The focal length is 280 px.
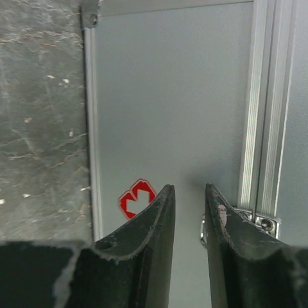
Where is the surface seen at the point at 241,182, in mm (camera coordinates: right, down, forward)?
(46, 15, 141)

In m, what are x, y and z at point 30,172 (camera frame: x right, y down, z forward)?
(-0.069, 0.010, 0.167)

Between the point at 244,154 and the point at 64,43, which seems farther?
the point at 64,43

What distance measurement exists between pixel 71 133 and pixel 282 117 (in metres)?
0.129

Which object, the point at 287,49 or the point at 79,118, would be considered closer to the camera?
the point at 287,49

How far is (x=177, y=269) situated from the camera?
0.165 meters

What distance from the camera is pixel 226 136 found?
0.141 m

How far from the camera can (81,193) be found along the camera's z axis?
20.1 cm

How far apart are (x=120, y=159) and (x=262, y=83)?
0.101 metres

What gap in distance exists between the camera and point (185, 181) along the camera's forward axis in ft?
0.520

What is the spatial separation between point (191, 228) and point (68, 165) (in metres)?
0.089

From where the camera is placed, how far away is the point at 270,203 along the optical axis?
0.446ft

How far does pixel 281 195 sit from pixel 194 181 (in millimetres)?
48

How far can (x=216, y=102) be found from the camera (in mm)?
141

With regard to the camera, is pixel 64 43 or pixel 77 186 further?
pixel 77 186

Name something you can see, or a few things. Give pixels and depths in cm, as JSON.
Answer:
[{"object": "latch", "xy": [266, 222], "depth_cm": 13.8}, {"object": "red emblem", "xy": [133, 196], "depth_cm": 18.4}]

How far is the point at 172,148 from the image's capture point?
161 mm

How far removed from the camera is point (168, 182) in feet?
0.544
